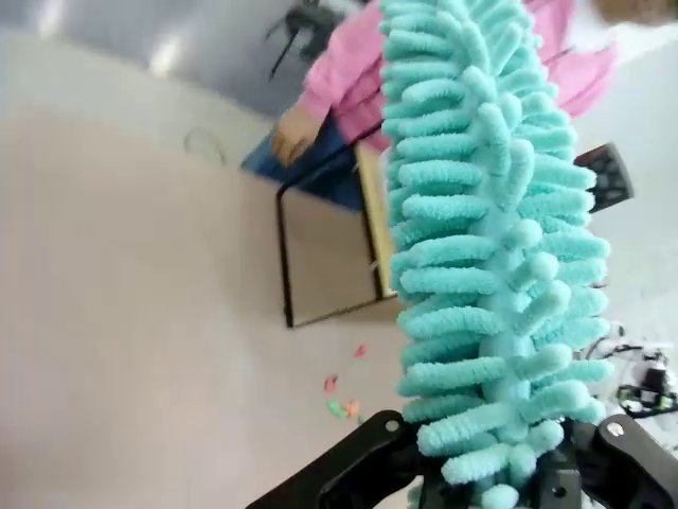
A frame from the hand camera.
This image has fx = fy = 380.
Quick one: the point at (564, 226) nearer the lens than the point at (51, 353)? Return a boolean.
true
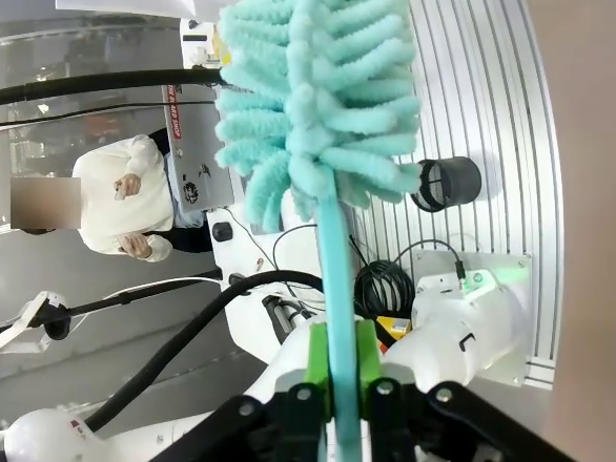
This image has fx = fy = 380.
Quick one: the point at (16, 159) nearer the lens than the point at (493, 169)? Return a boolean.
false
